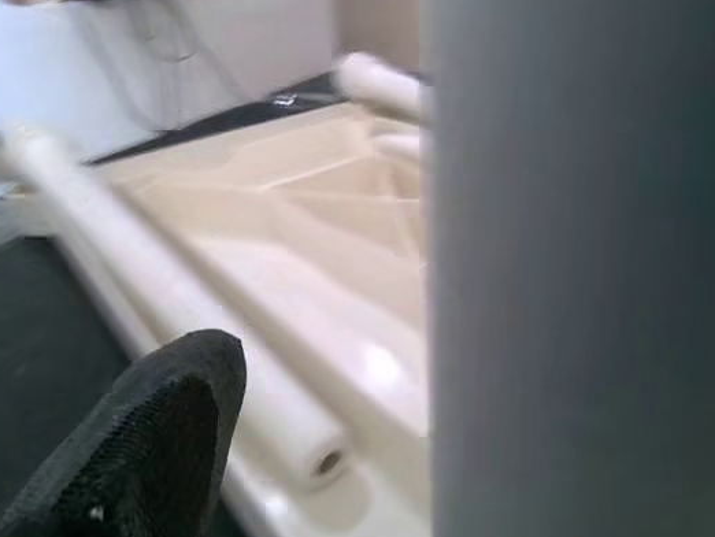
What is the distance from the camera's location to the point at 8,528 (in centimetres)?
6.1

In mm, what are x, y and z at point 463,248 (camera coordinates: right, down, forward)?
(9, -2, 48)

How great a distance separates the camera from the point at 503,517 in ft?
0.17

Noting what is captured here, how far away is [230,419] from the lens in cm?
8.7

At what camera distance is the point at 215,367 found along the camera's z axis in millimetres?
85

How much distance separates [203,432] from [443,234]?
48 mm

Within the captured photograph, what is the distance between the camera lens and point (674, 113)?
0.108 ft

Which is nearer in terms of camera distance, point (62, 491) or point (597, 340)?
point (597, 340)

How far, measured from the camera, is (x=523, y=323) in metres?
0.04

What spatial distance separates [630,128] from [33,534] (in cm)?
6.8

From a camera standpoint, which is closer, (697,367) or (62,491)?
(697,367)

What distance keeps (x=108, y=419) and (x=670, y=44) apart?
0.07 meters

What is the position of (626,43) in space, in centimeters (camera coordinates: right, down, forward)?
(1.6, -1.4, 3.3)

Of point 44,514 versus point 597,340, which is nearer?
point 597,340

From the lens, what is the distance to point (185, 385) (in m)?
0.08

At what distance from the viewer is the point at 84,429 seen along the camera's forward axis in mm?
71

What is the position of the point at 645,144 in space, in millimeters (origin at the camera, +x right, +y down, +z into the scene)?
(18, -8, 34)

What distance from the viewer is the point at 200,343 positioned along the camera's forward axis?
88mm

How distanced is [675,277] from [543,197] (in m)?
0.01

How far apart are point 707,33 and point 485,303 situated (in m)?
0.02
